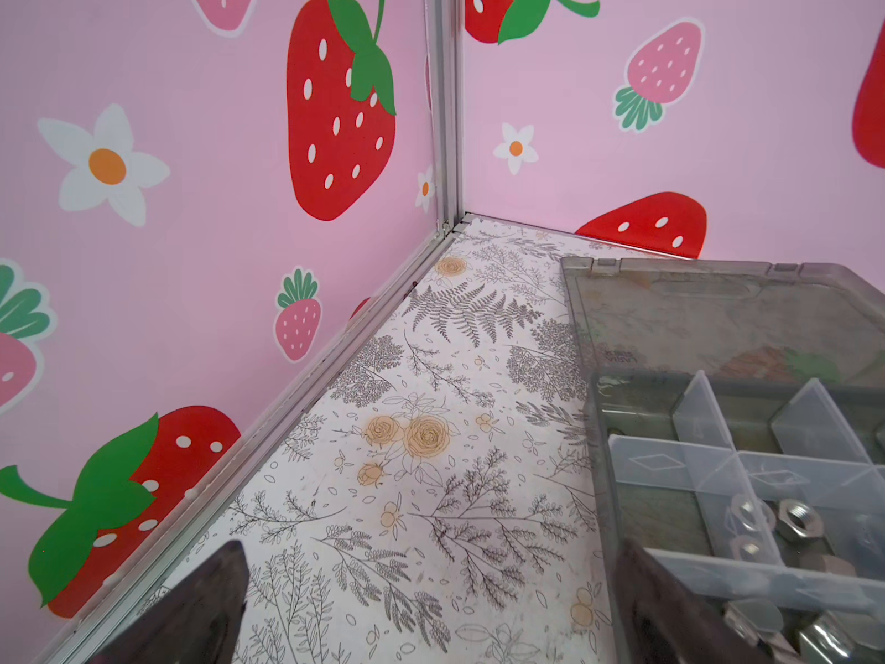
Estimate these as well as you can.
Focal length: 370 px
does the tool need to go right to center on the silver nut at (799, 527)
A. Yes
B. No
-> A
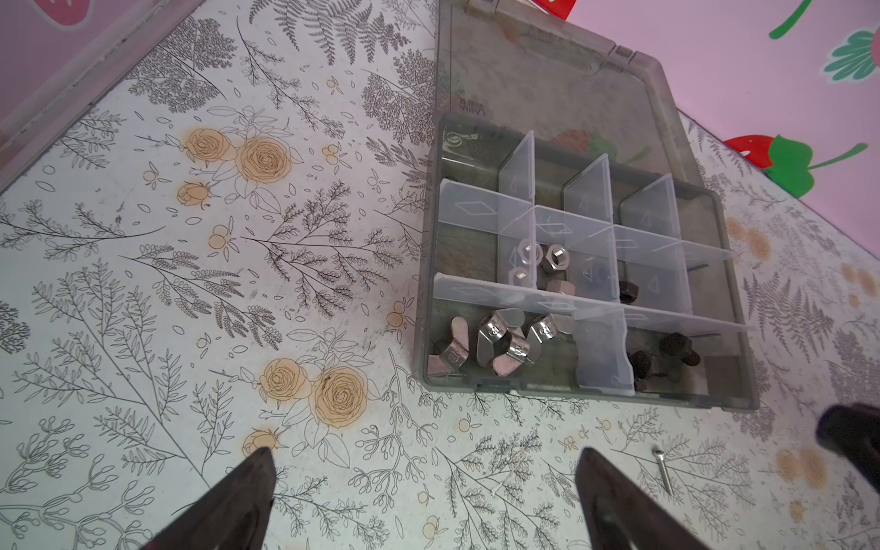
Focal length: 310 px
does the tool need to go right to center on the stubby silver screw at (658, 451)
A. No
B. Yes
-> B
